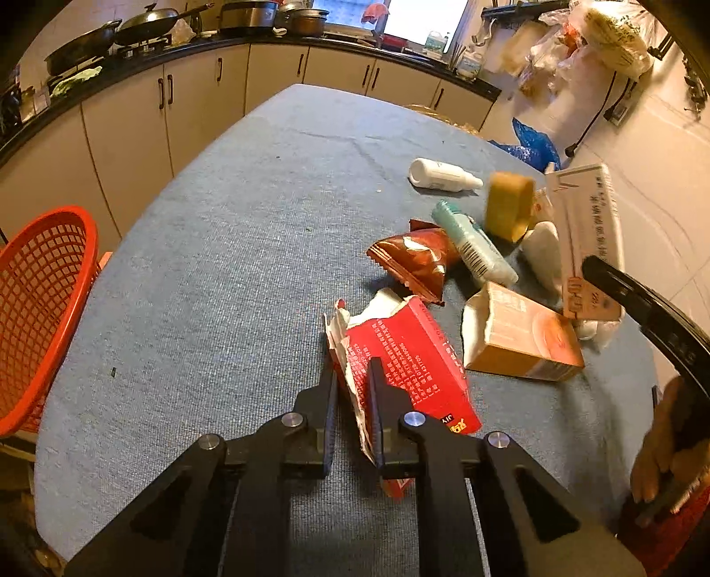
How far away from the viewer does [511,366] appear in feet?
0.471

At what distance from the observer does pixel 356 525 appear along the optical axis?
0.288 feet

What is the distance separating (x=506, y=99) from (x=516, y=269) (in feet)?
4.707

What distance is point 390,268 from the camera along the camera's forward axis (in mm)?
147

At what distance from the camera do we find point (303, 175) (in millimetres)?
219

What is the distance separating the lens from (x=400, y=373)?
115mm

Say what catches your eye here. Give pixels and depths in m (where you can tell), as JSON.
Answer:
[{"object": "blue-grey table", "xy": [222, 266], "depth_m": 0.147}, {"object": "torn red carton", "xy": [408, 355], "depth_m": 0.118}, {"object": "red mesh basket", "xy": [45, 289]}, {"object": "brown snack wrapper", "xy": [413, 262], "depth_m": 0.147}, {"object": "white bottle", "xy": [439, 175], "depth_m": 0.241}, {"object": "teal tissue pack", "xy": [471, 244], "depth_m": 0.167}]

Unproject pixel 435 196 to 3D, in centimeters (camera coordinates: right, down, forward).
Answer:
(8.4, -9.9, 25.4)

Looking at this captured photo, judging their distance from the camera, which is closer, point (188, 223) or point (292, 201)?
point (188, 223)

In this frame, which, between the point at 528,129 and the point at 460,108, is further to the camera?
the point at 460,108

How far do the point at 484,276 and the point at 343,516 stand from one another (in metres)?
0.159

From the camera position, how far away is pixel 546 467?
4.63 inches

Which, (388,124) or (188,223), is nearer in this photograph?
(188,223)

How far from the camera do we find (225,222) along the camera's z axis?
0.167 m

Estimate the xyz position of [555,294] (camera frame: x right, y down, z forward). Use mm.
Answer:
(189, -1, 203)

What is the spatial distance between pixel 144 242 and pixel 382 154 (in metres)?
0.257

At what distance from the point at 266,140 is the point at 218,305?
0.205m

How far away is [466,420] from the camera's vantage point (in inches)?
3.97
